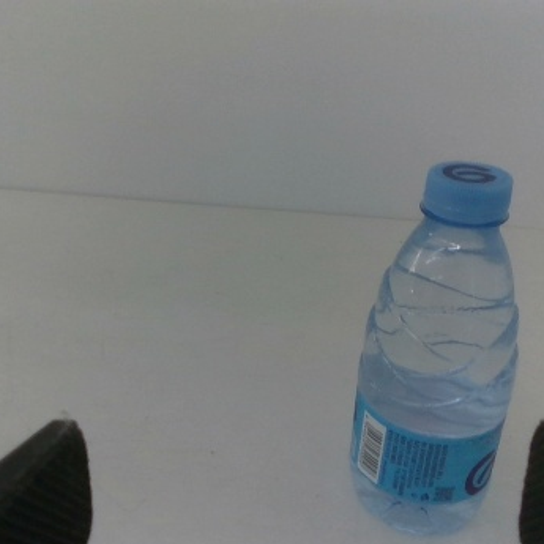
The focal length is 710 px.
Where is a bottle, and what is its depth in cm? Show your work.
Pixel: (439, 355)
Endpoints: (366, 337), (516, 358)
Size in pixels = √((516 − 366)² + (358 − 337)²) = 151 px
True size ≈ 5.9 cm
Depth = focal length × true size ÷ size in pixels = 710 × 5.9 ÷ 151 = 27.7 cm
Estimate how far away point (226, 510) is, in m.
0.325
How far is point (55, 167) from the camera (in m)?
0.645
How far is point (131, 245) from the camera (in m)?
0.554
